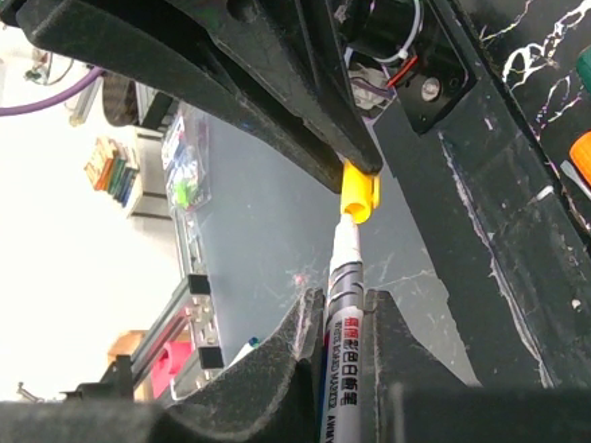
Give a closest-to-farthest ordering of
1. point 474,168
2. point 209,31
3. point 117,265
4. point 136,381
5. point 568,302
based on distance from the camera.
point 209,31 < point 568,302 < point 474,168 < point 136,381 < point 117,265

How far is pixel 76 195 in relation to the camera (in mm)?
2489

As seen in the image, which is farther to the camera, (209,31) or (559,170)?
(559,170)

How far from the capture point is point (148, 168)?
2517 millimetres

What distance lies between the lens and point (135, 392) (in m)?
0.989

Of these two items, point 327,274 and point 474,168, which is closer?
point 474,168

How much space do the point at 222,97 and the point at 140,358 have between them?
2.654ft

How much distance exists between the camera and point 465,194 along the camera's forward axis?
1.409 feet

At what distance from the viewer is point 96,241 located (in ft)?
7.935

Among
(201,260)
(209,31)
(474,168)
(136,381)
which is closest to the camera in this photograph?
(209,31)

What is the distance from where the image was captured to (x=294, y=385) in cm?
8.6

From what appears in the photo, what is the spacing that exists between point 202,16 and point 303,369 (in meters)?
0.125

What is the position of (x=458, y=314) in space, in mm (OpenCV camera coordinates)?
(121, 69, 421)

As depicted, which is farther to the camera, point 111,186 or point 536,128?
point 111,186

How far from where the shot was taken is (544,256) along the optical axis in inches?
14.44

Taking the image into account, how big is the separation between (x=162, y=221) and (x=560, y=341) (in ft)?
7.768

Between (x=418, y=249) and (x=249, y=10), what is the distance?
0.319 m

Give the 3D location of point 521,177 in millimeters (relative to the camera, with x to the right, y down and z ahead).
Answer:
(158, -31, 391)

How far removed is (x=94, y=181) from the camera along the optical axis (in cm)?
250.7

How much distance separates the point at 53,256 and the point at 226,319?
174.7cm

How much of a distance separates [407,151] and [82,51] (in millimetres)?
351

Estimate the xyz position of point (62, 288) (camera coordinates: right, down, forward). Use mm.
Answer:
(-841, 248, 2266)

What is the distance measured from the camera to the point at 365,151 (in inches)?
8.54
